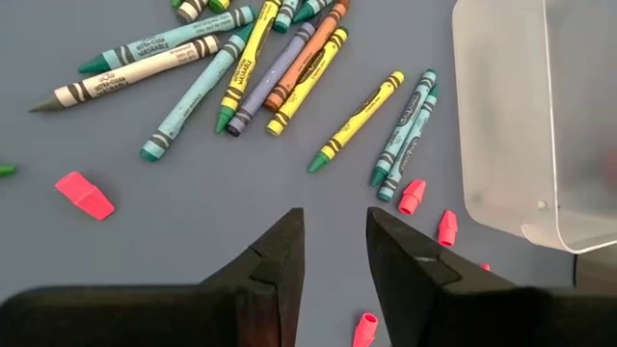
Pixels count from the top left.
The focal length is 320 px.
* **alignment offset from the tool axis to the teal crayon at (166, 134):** Left by 8 cm, then up by 2 cm.
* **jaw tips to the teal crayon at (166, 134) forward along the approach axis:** 6 cm.
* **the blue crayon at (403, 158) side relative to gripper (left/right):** Right.
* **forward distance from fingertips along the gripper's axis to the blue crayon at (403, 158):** 10 cm.
